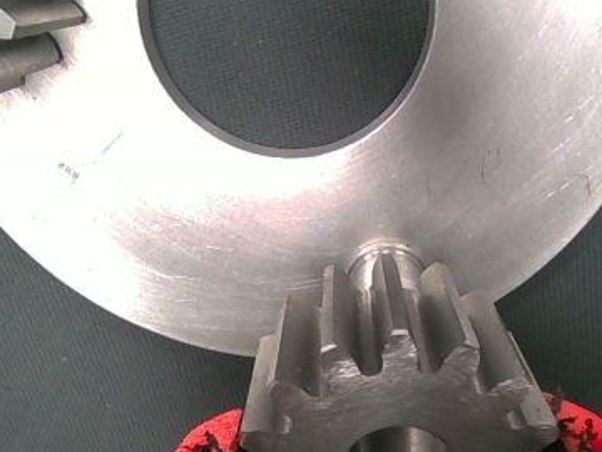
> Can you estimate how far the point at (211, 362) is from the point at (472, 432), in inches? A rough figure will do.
The Euclidean distance from the point at (472, 432) to the point at (211, 362) measures 3 in.
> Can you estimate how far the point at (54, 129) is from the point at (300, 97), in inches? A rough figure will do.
The Euclidean distance from the point at (300, 97) to the point at (54, 129) measures 2 in.
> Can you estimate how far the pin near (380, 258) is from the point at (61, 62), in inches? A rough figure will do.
The Euclidean distance from the point at (61, 62) to the pin near (380, 258) measures 3 in.
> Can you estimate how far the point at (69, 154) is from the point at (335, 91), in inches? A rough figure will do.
The Euclidean distance from the point at (335, 91) to the point at (69, 154) measures 2 in.
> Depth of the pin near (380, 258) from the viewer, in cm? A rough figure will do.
Looking through the camera, the pin near (380, 258) is about 9 cm away.
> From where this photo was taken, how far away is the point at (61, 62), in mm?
Along the camera's viewing axis, the point at (61, 62) is 115 mm out.
